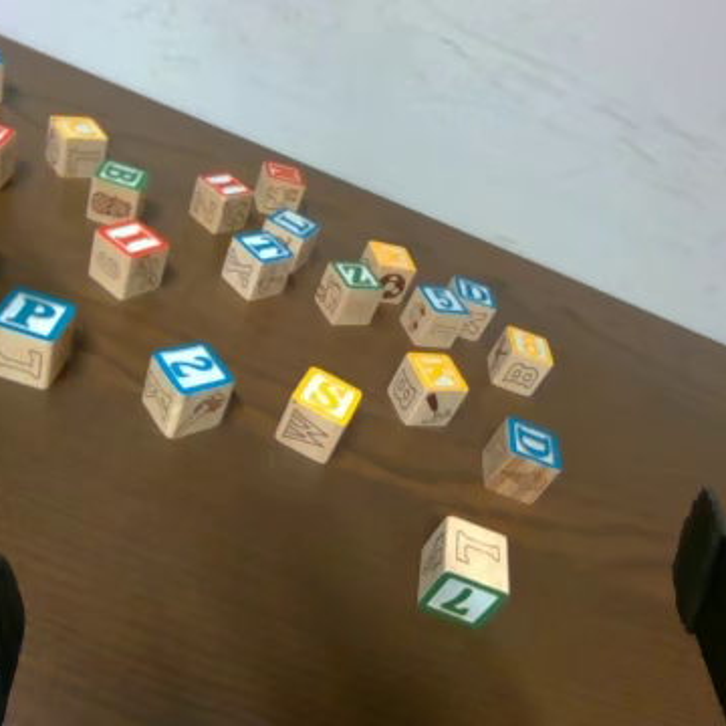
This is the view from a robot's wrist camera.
Q: Would the pale-sided cube near x=464, y=577 have to move leftward in the image to sit directly above or below the yellow-faced cube near x=325, y=400? Return JSON.
A: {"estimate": "yes"}
Q: In a Cartesian frame with y pointing up over the image, would subtracting the y of the yellow-faced cube near x=325, y=400 from the y of the pale-sided cube near x=464, y=577 give a positive or negative number? Return JSON.
A: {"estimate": "negative"}
Q: Seen from the reverse side of a transparent slide of this photo, which side of the pale-sided cube near x=464, y=577 is the yellow-faced cube near x=325, y=400 on: right or left? Return JSON.
A: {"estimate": "right"}
Q: In pixel coordinates with the origin at the top-left and y increasing downward, which has the larger y value: the pale-sided cube near x=464, y=577 or the yellow-faced cube near x=325, y=400? Return JSON.
A: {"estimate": "the pale-sided cube"}
